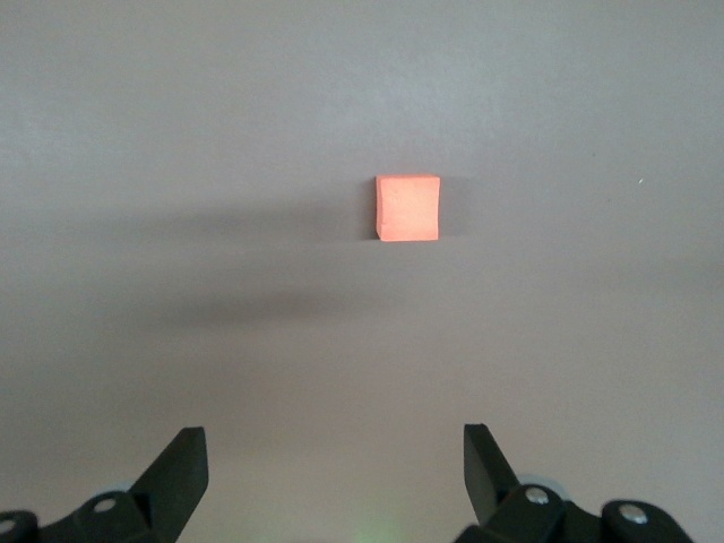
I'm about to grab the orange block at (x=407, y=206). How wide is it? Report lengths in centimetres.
I'd estimate 6.5 centimetres.
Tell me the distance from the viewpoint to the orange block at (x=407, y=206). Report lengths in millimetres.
Around 443 millimetres.
